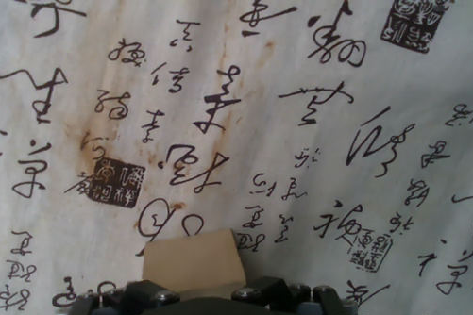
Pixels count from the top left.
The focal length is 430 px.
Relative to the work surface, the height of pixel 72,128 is 0.0 in.
